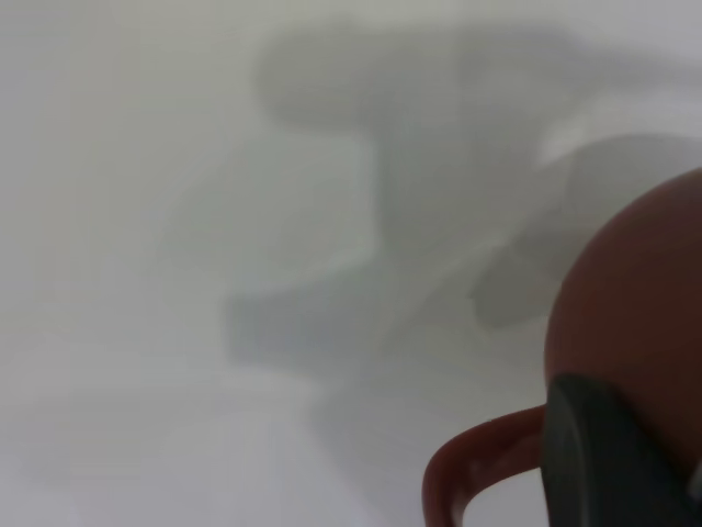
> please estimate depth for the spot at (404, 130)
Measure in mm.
Estimated at 223 mm.
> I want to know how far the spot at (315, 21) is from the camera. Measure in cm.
I'd estimate 21.7 cm.
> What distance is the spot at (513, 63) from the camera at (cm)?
It's 22.2 cm away.
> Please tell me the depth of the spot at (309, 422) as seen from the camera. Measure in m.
Looks like 0.253 m.
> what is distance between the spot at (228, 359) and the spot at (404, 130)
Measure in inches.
I'd say 4.1 in.
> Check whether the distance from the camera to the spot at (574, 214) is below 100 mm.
no
